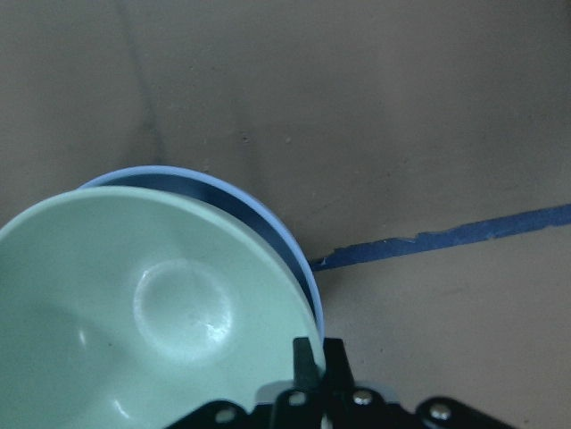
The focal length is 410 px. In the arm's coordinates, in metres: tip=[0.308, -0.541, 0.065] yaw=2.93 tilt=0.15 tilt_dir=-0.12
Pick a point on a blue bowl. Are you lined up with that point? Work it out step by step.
Blue bowl: pixel (187, 182)
Going straight down, the gripper lands at: (326, 306)
Offset right in the image ≈ -0.070 m
Offset up in the image ≈ 0.068 m
Image right, in the arm's axes = (cos(yaw), sin(yaw)) = (cos(2.93), sin(2.93)) = (-0.978, 0.210)
Image up, in the arm's axes = (-sin(yaw), cos(yaw)) = (-0.210, -0.978)
Move = offset right · image right + offset up · image up = -0.070 · (-0.978, 0.210) + 0.068 · (-0.210, -0.978) = (0.054, -0.081) m
Goal = tip + move = (0.308, -0.541) + (0.054, -0.081) = (0.362, -0.622) m
Length of the move = √(0.054² + (-0.081)²) = 0.097 m
Lined up (within 0.02 m)? 0.097 ≥ 0.02, so no
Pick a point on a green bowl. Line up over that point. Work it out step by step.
Green bowl: pixel (147, 307)
Going straight down, the gripper lands at: (326, 306)
Offset right in the image ≈ -0.086 m
Offset up in the image ≈ 0.007 m
Image right, in the arm's axes = (cos(yaw), sin(yaw)) = (cos(2.93), sin(2.93)) = (-0.978, 0.210)
Image up, in the arm's axes = (-sin(yaw), cos(yaw)) = (-0.210, -0.978)
Move = offset right · image right + offset up · image up = -0.086 · (-0.978, 0.210) + 0.007 · (-0.210, -0.978) = (0.083, -0.025) m
Goal = tip + move = (0.308, -0.541) + (0.083, -0.025) = (0.391, -0.566) m
Length of the move = √(0.083² + (-0.025)²) = 0.087 m
Lined up already (within 0.02 m)? 0.087 ≥ 0.02, so no
